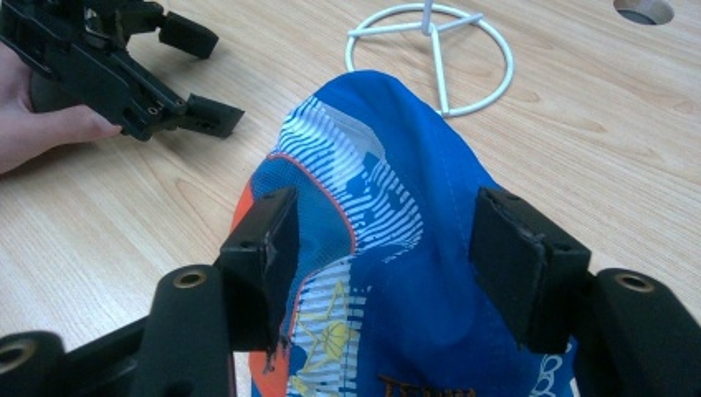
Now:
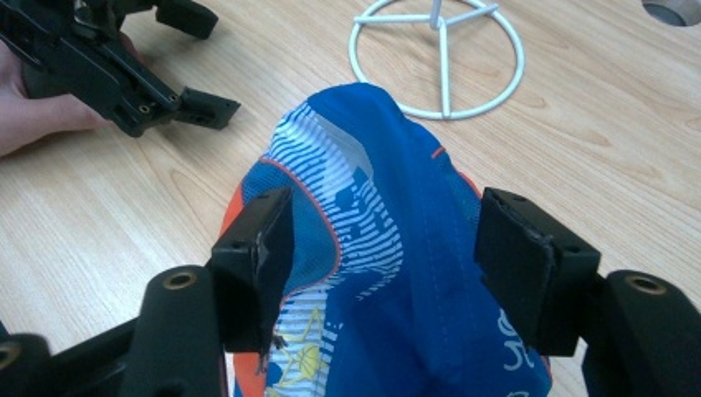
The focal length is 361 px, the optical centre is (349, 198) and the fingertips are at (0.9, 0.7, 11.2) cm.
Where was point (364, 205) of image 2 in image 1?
[377, 188]
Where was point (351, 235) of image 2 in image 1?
[365, 221]
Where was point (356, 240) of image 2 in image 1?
[370, 225]
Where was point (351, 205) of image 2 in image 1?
[362, 192]
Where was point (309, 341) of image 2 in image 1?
[334, 318]
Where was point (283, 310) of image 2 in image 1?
[303, 290]
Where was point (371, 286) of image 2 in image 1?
[395, 254]
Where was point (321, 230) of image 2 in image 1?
[334, 218]
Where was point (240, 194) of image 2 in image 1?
[250, 190]
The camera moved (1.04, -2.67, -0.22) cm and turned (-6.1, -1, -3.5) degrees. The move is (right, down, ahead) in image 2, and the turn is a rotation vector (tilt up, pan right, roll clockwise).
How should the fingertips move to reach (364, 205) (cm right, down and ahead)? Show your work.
In image 1: (377, 188)
Lens distortion: small
With the camera's turn undone = (377, 188) rotated by (6.1, 1, 3.5) degrees = (385, 151)
Shift in y = 151 − 205 = -54 px
Pixels from centre = 151 − 198 = -47 px
Depth = (focal length × move down − pixels from centre × move ahead) ÷ shift = (361 × (-2.67) − (-47) × (-0.22)) ÷ (-54) = (-963.87 − 10.34) ÷ (-54) = -974.21 ÷ (-54) = 18.0 cm
Right of the camera = (x − centre x) × depth ÷ focal length = (364 − 349) × 18.0 ÷ 361 = 0.7 cm
Down from the camera = (y − centre y) × depth ÷ focal length = (205 − 198) × 18.0 ÷ 361 = 0.3 cm
Offset = (right, down, depth) − fingertips = (0.7, 0.3, 18.0) − (0.9, 0.7, 11.2) = (-0.2, -0.4, 6.8) cm
Is that point where the fingertips would close? no
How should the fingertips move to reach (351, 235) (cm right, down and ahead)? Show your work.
In image 1: (365, 221)
Lens distortion: small
With the camera's turn undone = (365, 221) rotated by (6.1, 1, 3.5) degrees = (371, 184)
Shift in y = 184 − 235 = -51 px
Pixels from centre = 184 − 198 = -14 px
Depth = (focal length × move down − pixels from centre × move ahead) ÷ shift = (361 × (-2.67) − (-14) × (-0.22)) ÷ (-51) = (-963.87 − 3.08) ÷ (-51) = -966.95 ÷ (-51) = 19.0 cm
Right of the camera = (x − centre x) × depth ÷ focal length = (351 − 349) × 19.0 ÷ 361 = 0.1 cm
Down from the camera = (y − centre y) × depth ÷ focal length = (235 − 198) × 19.0 ÷ 361 = 1.9 cm
Offset = (right, down, depth) − fingertips = (0.1, 1.9, 19.0) − (0.9, 0.7, 11.2) = (-0.8, 1.2, 7.8) cm
Is that point where the fingertips would close? no
